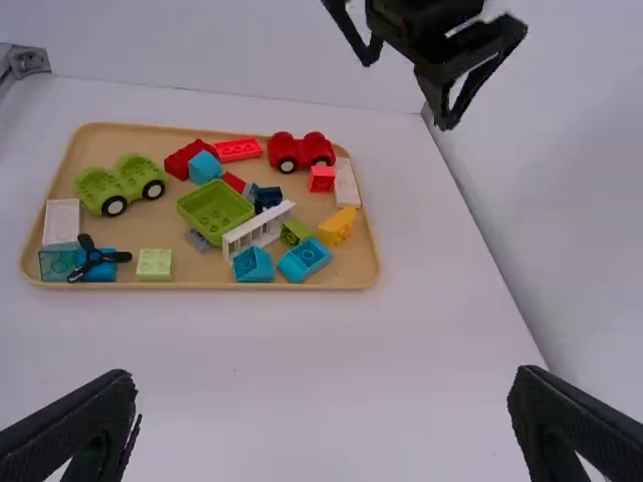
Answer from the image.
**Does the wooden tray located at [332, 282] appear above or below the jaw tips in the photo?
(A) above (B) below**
A

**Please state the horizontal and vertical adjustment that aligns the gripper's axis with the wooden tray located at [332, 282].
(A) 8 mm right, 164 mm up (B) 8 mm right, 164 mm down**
B

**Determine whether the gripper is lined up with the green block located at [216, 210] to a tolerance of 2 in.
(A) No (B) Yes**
A

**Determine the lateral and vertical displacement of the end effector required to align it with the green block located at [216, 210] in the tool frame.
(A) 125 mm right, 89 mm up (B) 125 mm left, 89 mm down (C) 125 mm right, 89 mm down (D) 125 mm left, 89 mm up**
B

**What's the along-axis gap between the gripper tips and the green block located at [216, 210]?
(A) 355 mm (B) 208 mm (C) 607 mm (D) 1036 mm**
A

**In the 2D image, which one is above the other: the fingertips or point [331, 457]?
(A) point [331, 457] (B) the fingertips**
B

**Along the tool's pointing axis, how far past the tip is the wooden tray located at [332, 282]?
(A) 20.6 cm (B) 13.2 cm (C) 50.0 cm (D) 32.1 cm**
D

